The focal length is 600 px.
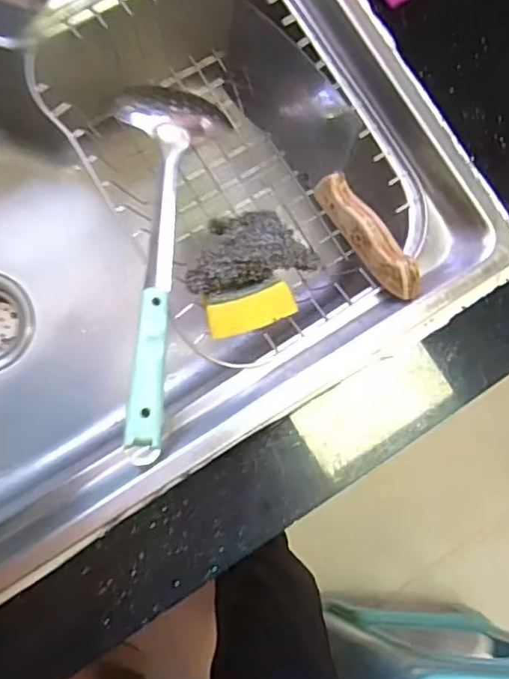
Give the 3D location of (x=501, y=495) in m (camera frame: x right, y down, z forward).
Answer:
(0.518, 0.323, 1.281)

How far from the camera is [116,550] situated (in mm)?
427

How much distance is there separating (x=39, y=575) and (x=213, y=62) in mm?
477

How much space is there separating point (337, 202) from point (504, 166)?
141 millimetres

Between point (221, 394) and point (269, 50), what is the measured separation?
0.336 metres

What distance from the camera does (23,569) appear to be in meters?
0.416

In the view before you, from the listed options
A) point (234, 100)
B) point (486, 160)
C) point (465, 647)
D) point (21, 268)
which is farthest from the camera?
point (465, 647)

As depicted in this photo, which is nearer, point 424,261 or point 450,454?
point 424,261

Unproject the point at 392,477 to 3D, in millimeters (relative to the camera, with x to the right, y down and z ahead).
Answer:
(294, 291, 1300)

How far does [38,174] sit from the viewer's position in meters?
0.657

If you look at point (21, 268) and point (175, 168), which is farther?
point (21, 268)

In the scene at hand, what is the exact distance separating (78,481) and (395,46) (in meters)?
0.422

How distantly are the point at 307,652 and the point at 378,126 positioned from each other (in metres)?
0.498

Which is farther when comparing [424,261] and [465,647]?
[465,647]

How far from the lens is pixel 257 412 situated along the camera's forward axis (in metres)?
0.448

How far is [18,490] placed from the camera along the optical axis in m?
0.594

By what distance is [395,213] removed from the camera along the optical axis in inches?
19.64

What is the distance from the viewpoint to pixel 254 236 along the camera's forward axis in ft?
1.646

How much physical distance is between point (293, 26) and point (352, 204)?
0.169 meters

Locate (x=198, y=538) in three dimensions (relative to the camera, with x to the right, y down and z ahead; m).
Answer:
(-0.040, 0.141, 0.435)

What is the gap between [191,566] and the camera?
0.433 m

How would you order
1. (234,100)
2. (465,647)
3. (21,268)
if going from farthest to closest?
(465,647)
(21,268)
(234,100)

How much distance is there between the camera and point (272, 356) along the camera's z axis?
0.466m
